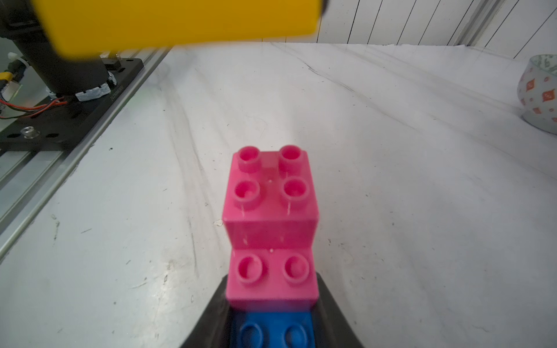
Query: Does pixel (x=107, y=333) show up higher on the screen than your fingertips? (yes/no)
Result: No.
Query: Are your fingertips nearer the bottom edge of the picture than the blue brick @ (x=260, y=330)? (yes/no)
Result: No.
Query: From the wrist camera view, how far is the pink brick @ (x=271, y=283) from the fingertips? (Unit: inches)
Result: Around 1.1 inches.
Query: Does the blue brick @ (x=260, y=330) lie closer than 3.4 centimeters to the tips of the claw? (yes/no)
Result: Yes.
